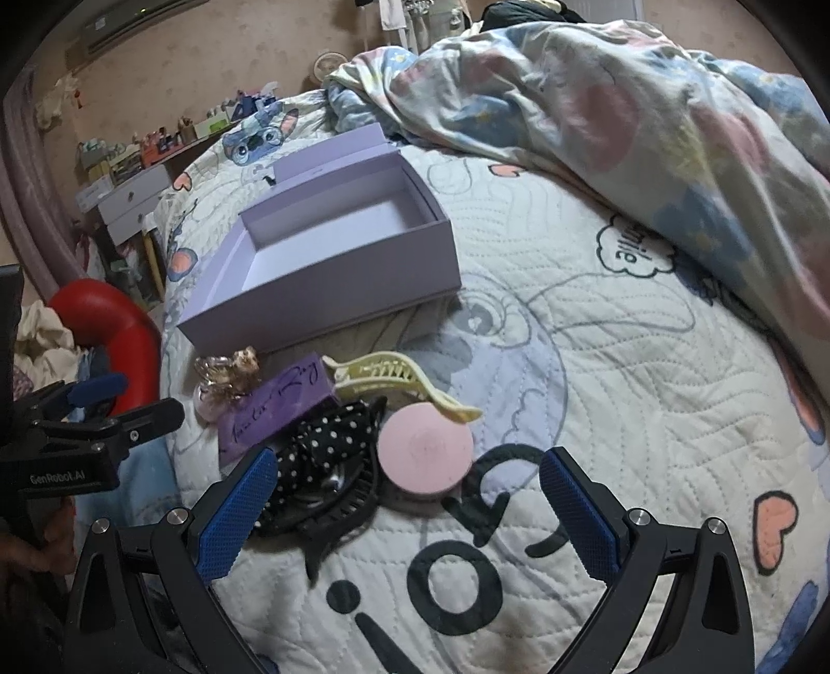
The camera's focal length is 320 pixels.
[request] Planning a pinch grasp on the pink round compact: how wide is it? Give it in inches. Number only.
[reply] 2.0
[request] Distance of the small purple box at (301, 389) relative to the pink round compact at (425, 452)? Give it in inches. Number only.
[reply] 3.3
